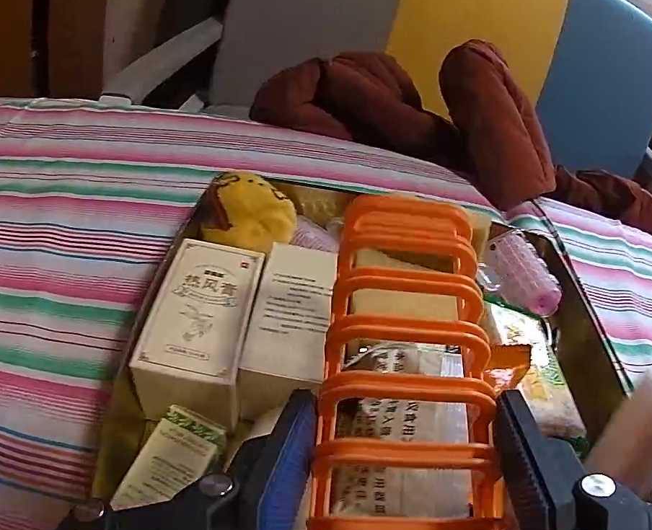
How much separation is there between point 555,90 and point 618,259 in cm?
61.6

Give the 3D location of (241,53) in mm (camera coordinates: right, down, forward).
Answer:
(-199, -460, 884)

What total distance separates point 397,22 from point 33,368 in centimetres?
89.1

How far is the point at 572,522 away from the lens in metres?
0.059

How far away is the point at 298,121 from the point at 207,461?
39.4 centimetres

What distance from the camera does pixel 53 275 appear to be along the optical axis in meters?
0.273

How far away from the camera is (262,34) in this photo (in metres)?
0.862

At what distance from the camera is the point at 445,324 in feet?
0.416

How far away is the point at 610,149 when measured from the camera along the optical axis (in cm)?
91.5

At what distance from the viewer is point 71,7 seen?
0.877 m

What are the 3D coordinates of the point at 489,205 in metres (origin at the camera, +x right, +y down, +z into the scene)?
(0.174, -0.066, 0.451)

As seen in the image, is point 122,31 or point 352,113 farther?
point 122,31

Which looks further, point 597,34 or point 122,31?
point 122,31

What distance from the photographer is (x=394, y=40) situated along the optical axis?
84.7 centimetres

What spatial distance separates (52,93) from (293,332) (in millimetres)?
1117

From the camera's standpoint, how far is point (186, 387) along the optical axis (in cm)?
18.4

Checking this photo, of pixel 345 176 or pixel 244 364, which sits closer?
pixel 244 364
